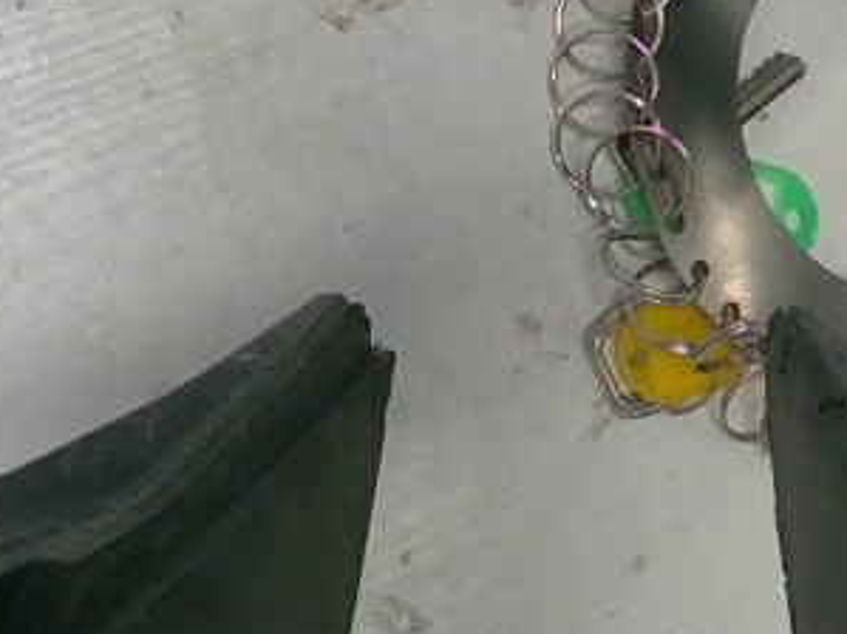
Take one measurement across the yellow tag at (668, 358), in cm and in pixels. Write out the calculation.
Real span ≈ 2.2 cm
Endpoints: (635, 392), (710, 317)
Span in pixels = √((710 − 635)² + (392 − 317)²) = 106 px
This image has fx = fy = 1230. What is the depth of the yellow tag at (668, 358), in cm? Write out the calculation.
Distance = focal length × real span ÷ span in pixels = 1230 × 2.2 ÷ 106 = 25.5 cm
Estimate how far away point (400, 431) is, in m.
0.242
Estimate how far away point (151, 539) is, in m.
0.078
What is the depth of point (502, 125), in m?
0.254
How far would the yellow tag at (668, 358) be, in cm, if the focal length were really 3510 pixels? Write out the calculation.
Distance = focal length × real span ÷ span in pixels = 3510 × 2.2 ÷ 106 = 72.8 cm
